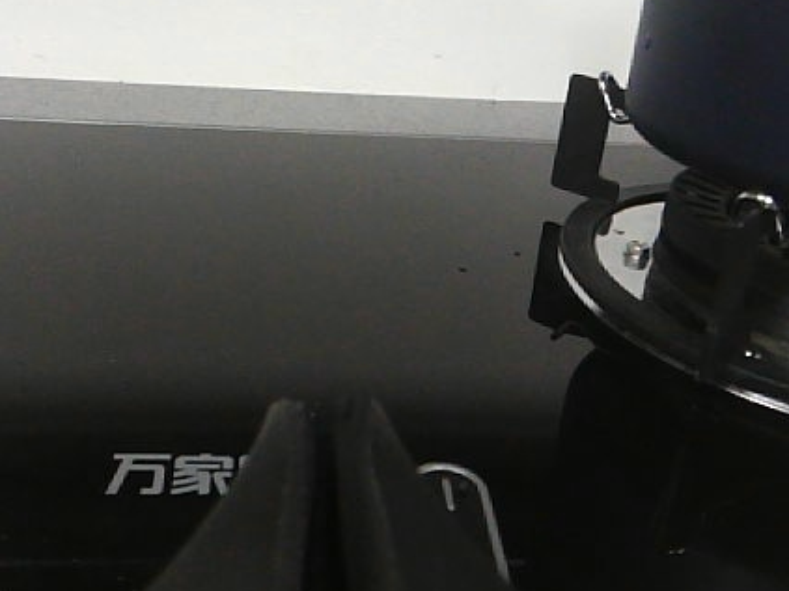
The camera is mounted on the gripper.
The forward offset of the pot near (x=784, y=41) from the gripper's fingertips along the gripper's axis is 6.1 inches.
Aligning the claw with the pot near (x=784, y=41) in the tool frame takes 5.0 inches right and 1.0 inches up.
